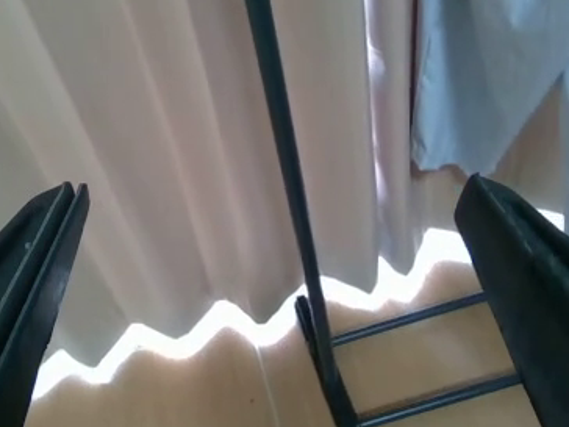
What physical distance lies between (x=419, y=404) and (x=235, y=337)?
35.8 centimetres

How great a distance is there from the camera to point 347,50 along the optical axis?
2.184ft

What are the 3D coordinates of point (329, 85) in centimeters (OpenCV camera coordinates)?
(5.7, -17.3, 69.5)

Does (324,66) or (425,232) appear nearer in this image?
(324,66)

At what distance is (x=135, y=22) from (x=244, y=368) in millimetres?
646

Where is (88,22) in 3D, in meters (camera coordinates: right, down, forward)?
(-0.230, -0.224, 0.574)

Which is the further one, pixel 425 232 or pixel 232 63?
pixel 425 232

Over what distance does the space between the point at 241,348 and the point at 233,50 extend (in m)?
0.580

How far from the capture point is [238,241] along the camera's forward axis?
0.855 meters

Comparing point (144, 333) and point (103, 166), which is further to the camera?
point (144, 333)

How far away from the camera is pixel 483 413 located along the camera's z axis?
0.849 metres

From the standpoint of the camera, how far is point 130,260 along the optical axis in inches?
31.94

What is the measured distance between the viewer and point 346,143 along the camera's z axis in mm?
760

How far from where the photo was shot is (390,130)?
2.530 ft

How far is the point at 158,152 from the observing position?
709 mm

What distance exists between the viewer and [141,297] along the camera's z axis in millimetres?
873

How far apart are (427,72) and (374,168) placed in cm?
15.6

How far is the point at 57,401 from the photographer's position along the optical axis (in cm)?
96.1

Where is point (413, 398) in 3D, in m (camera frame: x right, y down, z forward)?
(0.215, 0.312, 0.883)

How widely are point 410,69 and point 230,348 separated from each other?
60.1 centimetres

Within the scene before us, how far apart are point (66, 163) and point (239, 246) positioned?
31.8 centimetres
